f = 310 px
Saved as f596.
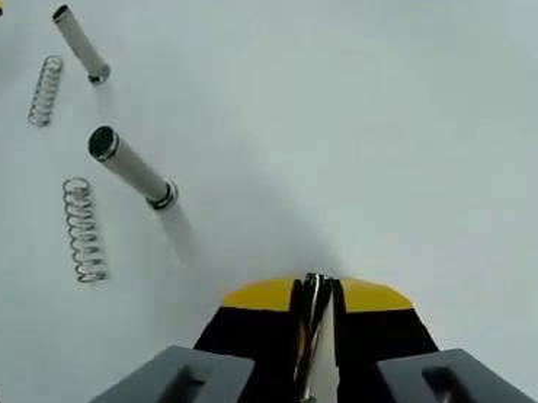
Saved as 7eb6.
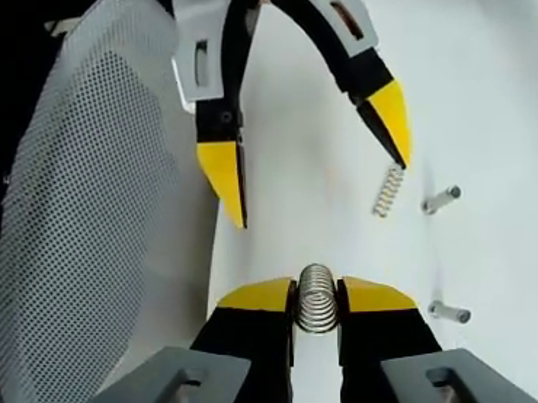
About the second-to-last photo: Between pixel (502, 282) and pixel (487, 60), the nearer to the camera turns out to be pixel (502, 282).
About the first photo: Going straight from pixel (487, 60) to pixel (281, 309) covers 21.1 cm.
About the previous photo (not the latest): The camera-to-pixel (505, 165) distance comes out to 14.0 cm.
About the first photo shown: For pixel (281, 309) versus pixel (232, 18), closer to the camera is pixel (281, 309).
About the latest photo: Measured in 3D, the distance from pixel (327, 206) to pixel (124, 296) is 20.1 cm.
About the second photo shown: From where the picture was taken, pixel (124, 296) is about 24.0 cm away.
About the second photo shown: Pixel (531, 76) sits 28.0 cm from the camera.
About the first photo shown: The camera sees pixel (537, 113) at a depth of 14.7 cm.
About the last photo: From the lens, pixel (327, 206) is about 28.0 cm away.
